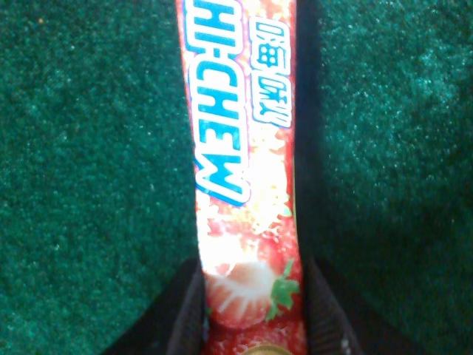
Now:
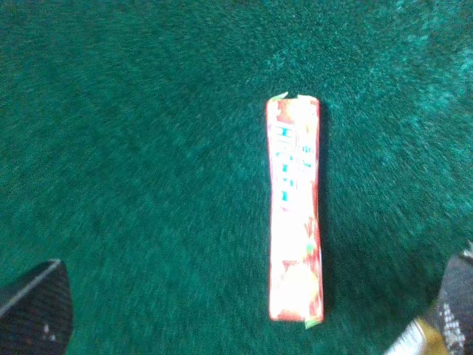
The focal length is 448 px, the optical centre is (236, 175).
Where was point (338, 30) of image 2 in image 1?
out of view
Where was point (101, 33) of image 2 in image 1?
out of view
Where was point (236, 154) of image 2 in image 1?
[132, 103]
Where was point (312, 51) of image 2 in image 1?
out of view
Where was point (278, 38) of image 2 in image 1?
out of view
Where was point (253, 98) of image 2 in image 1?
out of view
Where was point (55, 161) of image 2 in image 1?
out of view
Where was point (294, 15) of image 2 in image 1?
out of view
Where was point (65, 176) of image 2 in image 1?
out of view
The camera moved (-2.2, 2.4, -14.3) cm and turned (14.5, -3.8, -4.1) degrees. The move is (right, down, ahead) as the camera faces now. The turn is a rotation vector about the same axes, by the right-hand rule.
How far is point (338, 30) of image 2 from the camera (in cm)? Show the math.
Match in image 1: out of view, so can't triangulate
Depth ≈ 27.6 cm
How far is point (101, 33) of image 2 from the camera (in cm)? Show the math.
Match in image 1: out of view, so can't triangulate
Depth ≈ 30.1 cm
